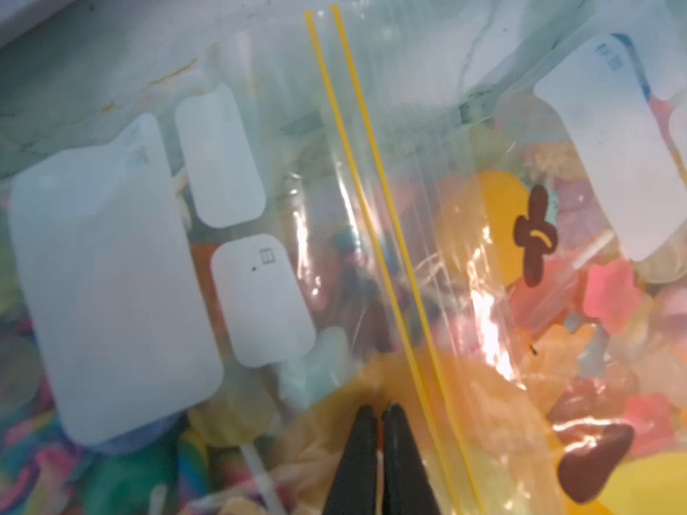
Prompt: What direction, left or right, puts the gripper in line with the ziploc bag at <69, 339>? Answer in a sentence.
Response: To grasp the ziploc bag at <69, 339>, the jaws have to slide left.

